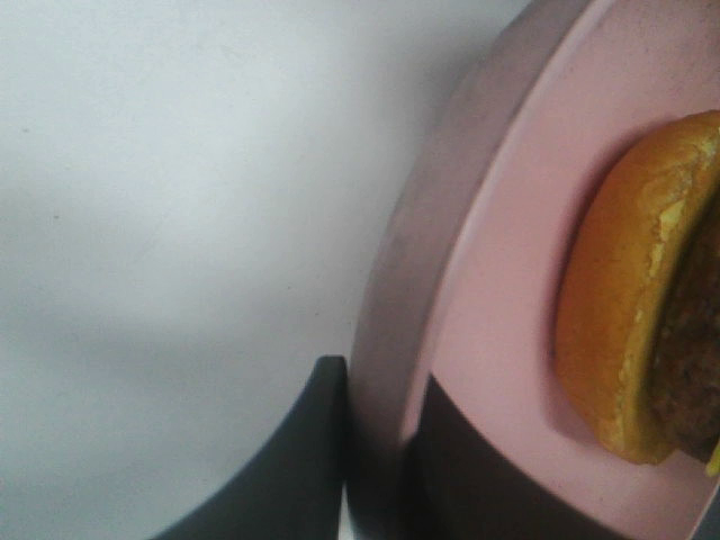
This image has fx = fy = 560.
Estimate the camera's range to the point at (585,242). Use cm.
15.0
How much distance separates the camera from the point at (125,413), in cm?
17.0
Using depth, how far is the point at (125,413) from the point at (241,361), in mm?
37
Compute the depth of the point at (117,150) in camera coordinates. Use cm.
14.8
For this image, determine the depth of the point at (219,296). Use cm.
17.5
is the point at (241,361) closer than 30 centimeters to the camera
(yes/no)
yes
